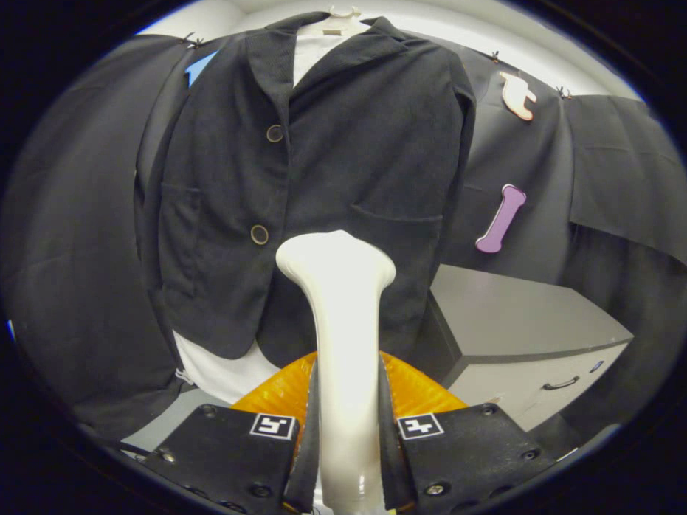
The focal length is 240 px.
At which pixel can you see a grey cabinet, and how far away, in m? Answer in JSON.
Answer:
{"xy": [523, 322], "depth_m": 0.269}

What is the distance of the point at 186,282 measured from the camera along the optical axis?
0.259 m

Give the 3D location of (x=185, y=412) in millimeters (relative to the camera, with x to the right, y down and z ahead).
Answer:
(-833, 902, 776)

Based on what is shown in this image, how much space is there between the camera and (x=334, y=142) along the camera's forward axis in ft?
0.728

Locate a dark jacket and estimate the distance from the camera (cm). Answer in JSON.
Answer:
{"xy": [332, 173], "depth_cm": 23.0}

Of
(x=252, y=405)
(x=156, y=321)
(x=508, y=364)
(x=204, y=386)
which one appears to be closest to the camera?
(x=252, y=405)

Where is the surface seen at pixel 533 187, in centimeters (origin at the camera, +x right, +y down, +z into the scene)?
(70.3, -30.9, 66.2)

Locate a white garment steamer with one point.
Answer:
[342,336]

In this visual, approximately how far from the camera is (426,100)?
210 millimetres

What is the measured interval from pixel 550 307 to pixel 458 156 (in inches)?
14.90

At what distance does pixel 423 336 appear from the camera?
0.292m

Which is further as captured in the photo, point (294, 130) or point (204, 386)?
point (204, 386)

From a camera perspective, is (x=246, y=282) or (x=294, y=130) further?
(x=246, y=282)

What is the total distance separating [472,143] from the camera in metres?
0.603

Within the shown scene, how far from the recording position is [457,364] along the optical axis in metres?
0.199

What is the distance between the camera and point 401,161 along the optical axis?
227mm

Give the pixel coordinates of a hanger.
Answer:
[347, 20]

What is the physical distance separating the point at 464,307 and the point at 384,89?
0.330 metres

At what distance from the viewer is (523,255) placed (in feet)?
2.454

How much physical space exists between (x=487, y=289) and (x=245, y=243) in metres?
0.388

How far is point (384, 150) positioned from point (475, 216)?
1.996 feet
